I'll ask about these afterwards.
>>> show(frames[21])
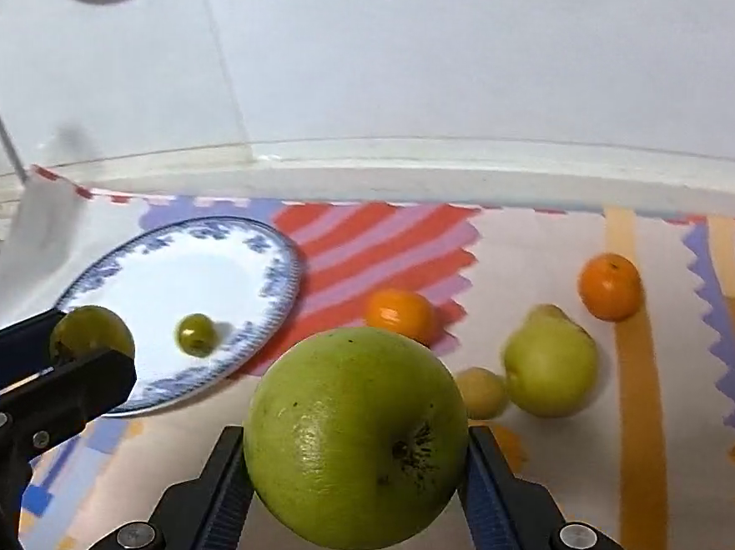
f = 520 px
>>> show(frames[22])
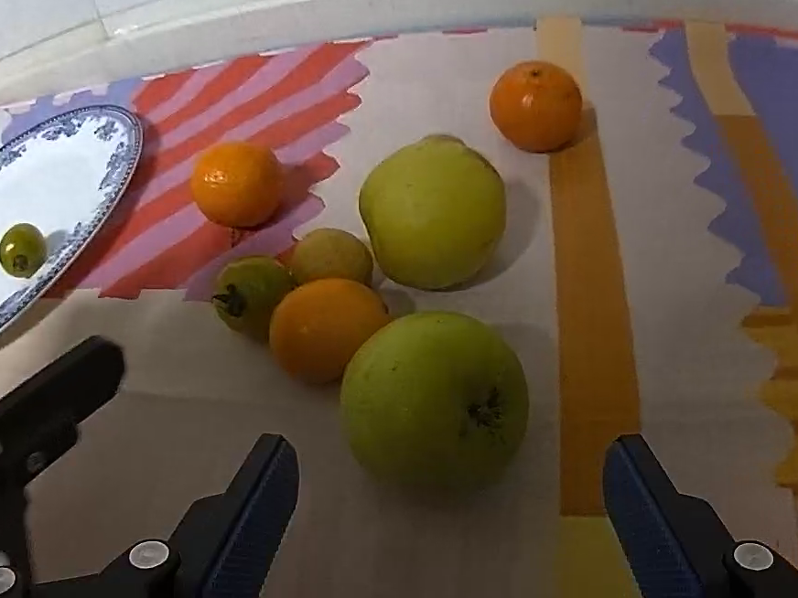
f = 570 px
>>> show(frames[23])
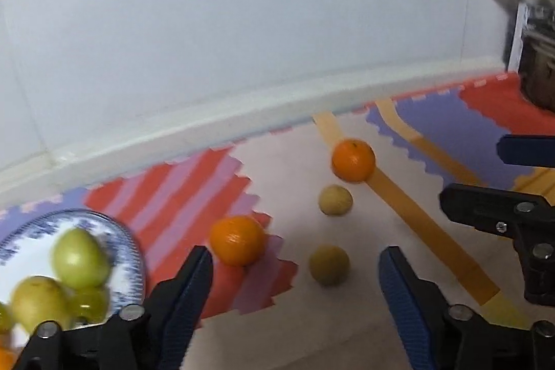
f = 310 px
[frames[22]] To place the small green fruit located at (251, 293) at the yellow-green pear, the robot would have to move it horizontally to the right in the image.
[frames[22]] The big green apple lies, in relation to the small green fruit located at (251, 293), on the right side of it in the image.
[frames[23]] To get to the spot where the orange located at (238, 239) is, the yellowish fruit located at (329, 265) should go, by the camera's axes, 6.0 cm to the left, 1.6 cm up and 0.6 cm forward.
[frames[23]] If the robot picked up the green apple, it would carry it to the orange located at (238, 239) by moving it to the right in the frame.
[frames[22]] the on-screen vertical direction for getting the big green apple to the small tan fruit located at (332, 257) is up
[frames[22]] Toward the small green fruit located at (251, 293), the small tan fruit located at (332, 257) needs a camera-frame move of 2.7 cm to the left, 1.2 cm down and 0.8 cm back.
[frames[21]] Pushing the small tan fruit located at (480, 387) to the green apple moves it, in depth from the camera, closer
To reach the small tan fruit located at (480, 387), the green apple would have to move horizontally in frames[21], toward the right.
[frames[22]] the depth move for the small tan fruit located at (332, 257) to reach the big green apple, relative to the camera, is closer
